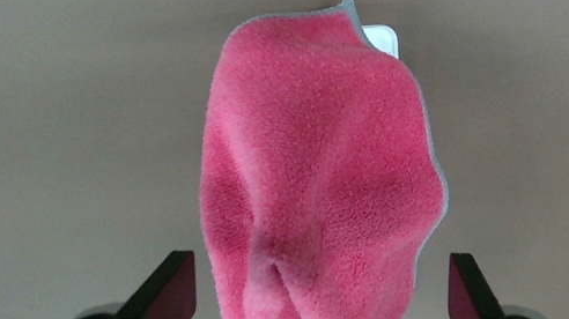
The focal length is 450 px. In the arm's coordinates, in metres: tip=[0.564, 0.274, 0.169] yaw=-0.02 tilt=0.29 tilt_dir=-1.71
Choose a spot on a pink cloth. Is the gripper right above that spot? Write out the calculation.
Pink cloth: pixel (323, 184)
Going straight down, the gripper lands at: (327, 232)
Error right in the picture ≈ -0.001 m
Error up in the picture ≈ 0.018 m
Picture right, in the arm's axes = (cos(yaw), sin(yaw)) = (cos(-0.02), sin(-0.02)) = (1.000, -0.020)
Picture up, in the arm's axes = (-sin(yaw), cos(yaw)) = (0.020, 1.000)
Move = error right × picture right + error up × picture up = -0.001 × (1.000, -0.020) + 0.018 × (0.020, 1.000) = (-0.001, 0.018) m
New position = tip + move = (0.564, 0.274) + (-0.001, 0.018) = (0.563, 0.292) m
Length of the move = √((-0.001)² + 0.018²) = 0.018 m
Lined up (within 0.02 m)? 0.018 < 0.02, so yes
